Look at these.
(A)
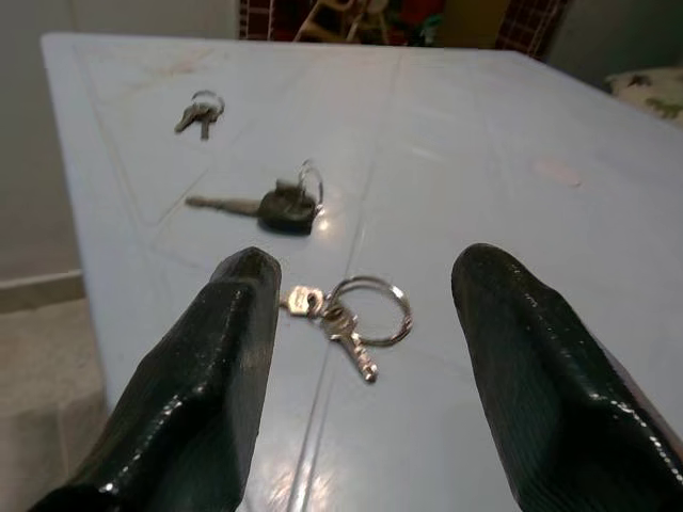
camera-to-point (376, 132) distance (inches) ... 16.6
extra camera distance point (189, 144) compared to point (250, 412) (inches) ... 10.5
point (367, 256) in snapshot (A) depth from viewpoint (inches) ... 10.5
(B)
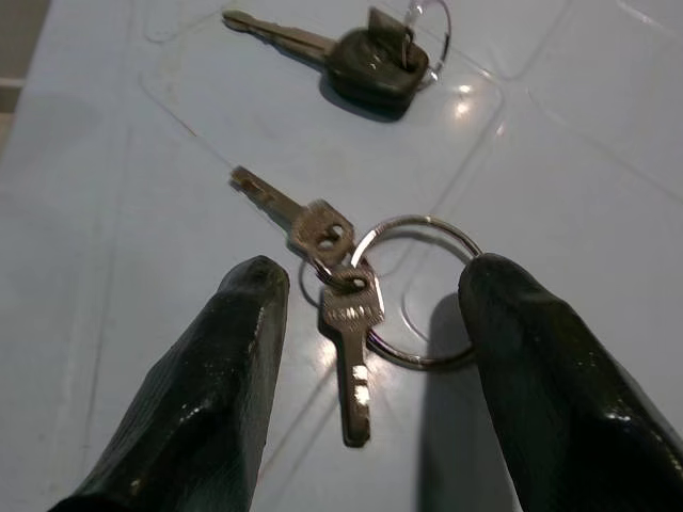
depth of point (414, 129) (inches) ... 5.9
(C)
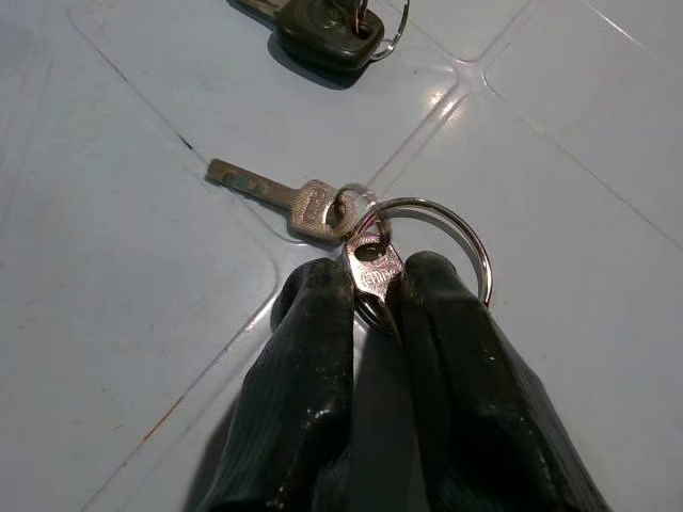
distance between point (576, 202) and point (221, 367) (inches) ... 4.9
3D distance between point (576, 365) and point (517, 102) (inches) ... 3.9
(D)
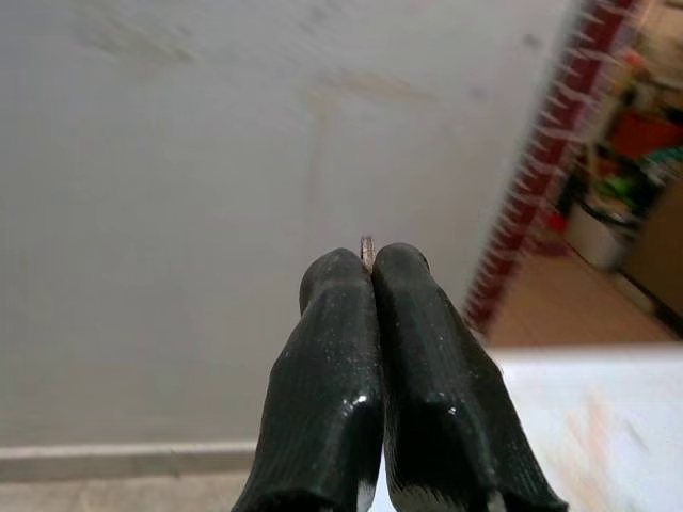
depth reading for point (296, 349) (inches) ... 2.5
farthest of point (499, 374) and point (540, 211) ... point (540, 211)
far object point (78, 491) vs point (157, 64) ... point (78, 491)
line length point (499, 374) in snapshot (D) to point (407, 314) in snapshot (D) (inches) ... 0.7
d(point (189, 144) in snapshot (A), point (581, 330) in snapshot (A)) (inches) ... 12.8
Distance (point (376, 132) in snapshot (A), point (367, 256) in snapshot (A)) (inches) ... 7.7
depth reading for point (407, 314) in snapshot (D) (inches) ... 2.8
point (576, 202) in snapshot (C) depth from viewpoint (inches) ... 5.7
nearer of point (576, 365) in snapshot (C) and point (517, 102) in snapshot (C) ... point (576, 365) in snapshot (C)
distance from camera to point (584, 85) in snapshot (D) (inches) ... 22.2
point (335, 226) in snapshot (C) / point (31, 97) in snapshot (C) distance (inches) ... 3.4
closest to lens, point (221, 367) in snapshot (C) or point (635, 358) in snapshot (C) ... point (221, 367) in snapshot (C)
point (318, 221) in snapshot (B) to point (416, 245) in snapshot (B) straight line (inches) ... 1.1
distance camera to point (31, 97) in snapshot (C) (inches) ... 4.5
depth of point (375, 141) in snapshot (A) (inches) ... 15.9
